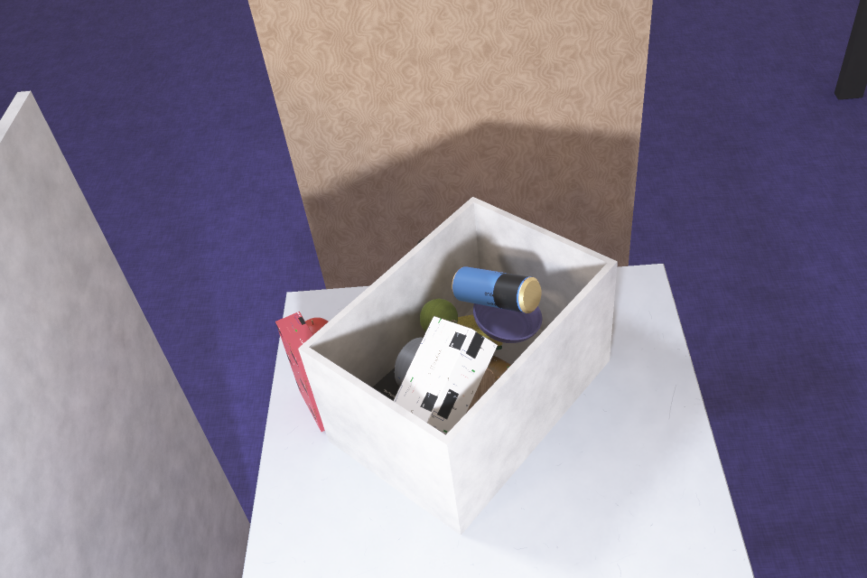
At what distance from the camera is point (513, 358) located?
136.5cm

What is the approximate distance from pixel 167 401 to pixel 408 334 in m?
0.613

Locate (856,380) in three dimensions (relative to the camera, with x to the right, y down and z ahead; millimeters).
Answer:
(1202, 260, 2398)

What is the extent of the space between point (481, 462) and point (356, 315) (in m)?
0.270

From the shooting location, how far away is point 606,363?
4.397 feet

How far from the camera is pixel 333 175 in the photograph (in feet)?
5.661

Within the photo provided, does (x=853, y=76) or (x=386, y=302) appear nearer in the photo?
(x=386, y=302)

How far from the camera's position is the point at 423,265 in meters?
1.273

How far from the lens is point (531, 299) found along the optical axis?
1214 mm

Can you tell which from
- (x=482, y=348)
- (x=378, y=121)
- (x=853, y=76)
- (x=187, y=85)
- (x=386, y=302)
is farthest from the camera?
(x=187, y=85)

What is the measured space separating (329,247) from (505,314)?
2.153 feet

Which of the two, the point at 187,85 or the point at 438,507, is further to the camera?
the point at 187,85

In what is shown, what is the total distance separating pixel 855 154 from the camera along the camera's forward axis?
308.6 cm

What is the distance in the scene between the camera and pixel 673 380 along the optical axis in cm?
130.7

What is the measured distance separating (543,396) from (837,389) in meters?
1.558

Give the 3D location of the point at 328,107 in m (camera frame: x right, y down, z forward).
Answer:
(-0.201, -0.347, 1.608)

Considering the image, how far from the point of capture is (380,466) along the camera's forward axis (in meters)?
1.205

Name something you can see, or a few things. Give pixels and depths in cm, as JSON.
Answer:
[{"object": "bowl", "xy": [507, 323], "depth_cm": 131.2}]
